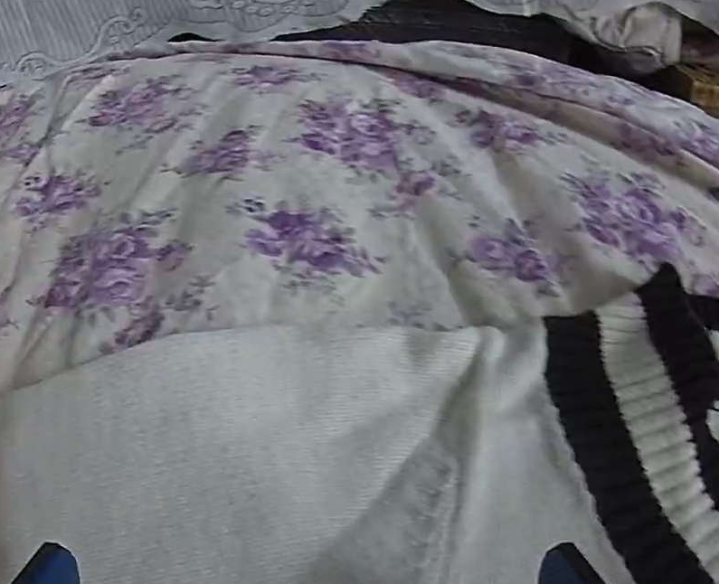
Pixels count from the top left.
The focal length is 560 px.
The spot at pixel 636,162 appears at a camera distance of 29 cm.
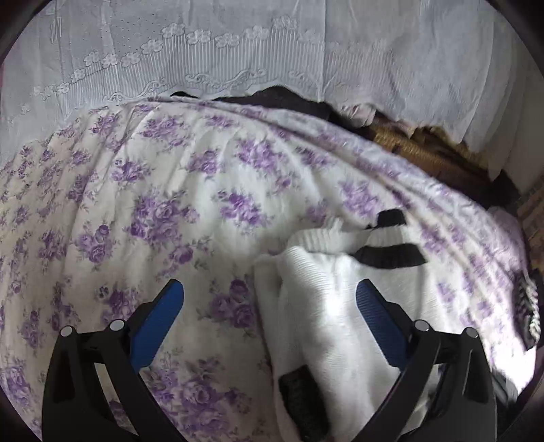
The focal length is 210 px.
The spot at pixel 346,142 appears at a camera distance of 30 cm.
